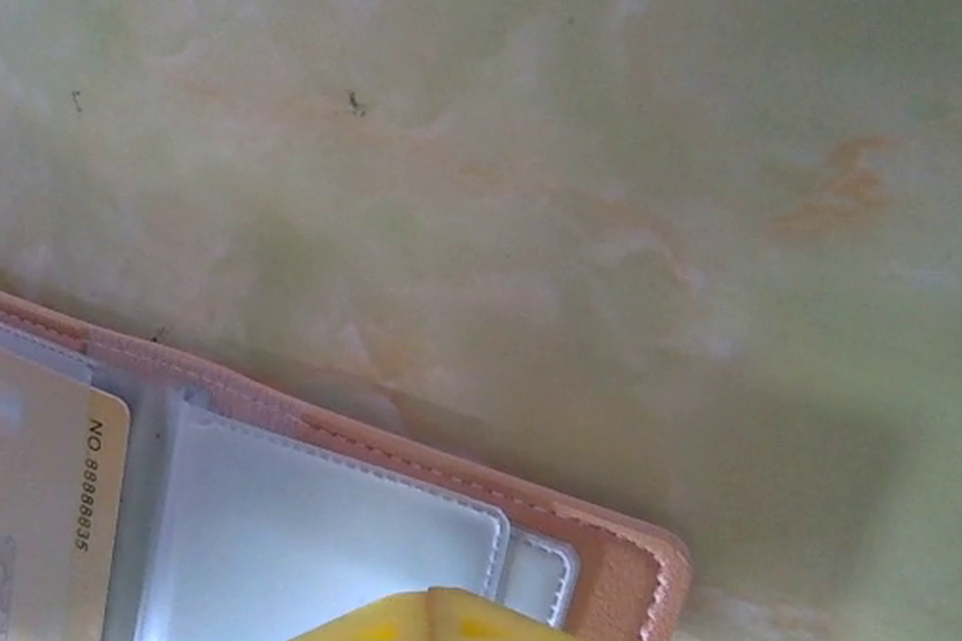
**If I nudge the tan-gold credit card located at (107, 430) horizontally to decrease its separation from the gripper, does it move right or left?
(a) right
(b) left**
(a) right

**To push the wallet located at (97, 516) off the nearer of the photo's left and right edges, which side of it do I poke, right or left?
(a) left
(b) right**
(b) right

**To get the wallet located at (97, 516) out of the picture by the longest sideways route, do I slide it left or right?
(a) right
(b) left**
(a) right

**Seen from the wrist camera, if the tan-gold credit card located at (107, 430) were carried over to a box held by the gripper, which way would the tan-gold credit card located at (107, 430) move, left or right?
(a) left
(b) right**
(b) right

